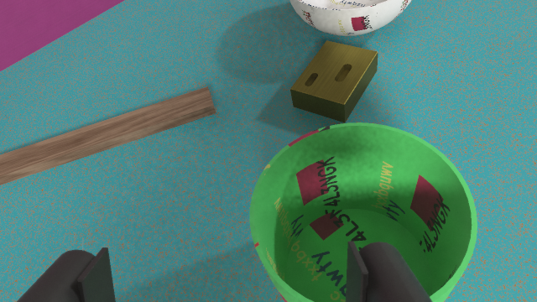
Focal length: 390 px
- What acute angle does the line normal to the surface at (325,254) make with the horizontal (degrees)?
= 90
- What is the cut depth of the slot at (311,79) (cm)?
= 0.4
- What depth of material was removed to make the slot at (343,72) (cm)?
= 0.6
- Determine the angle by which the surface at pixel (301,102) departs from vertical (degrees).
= 0
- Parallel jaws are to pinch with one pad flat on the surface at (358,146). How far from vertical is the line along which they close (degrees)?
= 89
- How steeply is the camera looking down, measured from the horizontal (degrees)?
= 51
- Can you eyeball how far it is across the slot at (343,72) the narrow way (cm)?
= 0.7
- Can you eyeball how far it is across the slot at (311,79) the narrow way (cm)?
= 0.6
